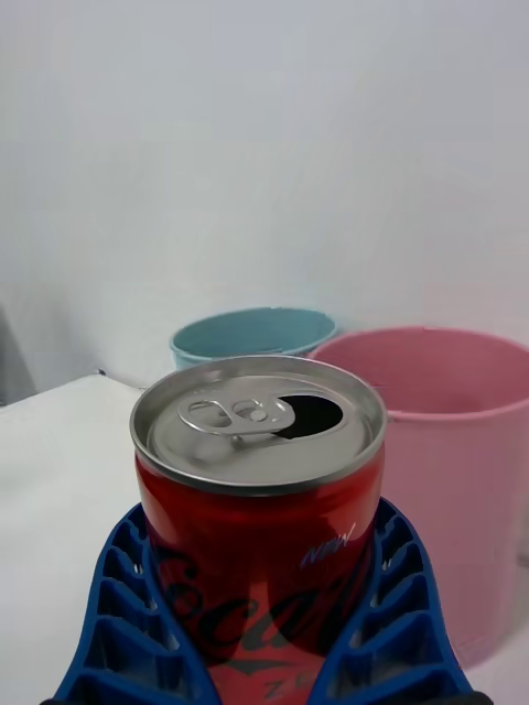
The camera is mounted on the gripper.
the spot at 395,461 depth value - 262mm
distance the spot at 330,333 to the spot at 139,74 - 445mm
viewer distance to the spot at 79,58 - 658mm
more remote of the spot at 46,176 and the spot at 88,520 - the spot at 46,176
